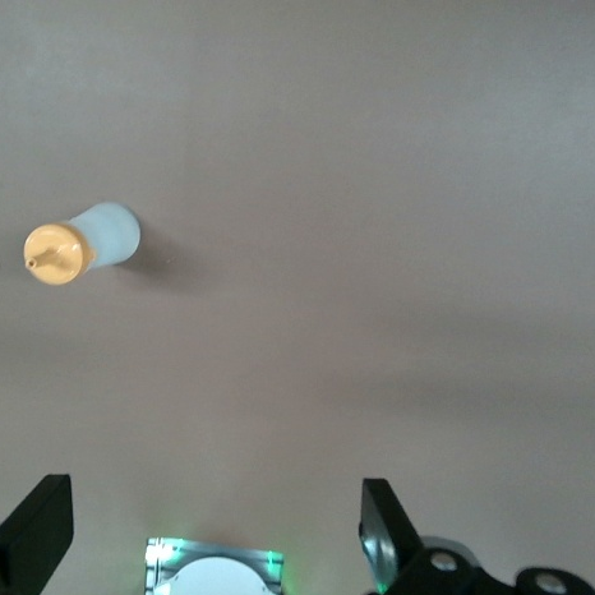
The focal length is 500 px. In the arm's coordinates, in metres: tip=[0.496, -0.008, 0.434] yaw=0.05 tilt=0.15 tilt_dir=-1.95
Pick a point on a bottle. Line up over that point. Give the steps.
Bottle: pixel (101, 236)
Spot straight below the gripper: (263, 266)
Gap right in the picture ≈ -0.155 m
Gap up in the picture ≈ 0.049 m
Picture right, in the arm's axes = (cos(yaw), sin(yaw)) = (cos(0.05), sin(0.05)) = (0.999, 0.050)
Picture up, in the arm's axes = (-sin(yaw), cos(yaw)) = (-0.050, 0.999)
Move = gap right × picture right + gap up × picture up = -0.155 × (0.999, 0.050) + 0.049 × (-0.050, 0.999) = (-0.157, 0.041) m
Target = tip + move = (0.496, -0.008) + (-0.157, 0.041) = (0.339, 0.033) m
Distance to move = √((-0.157)² + 0.041²) = 0.162 m
Lined up before the move (within 0.02 m)? 0.162 ≥ 0.02, so no
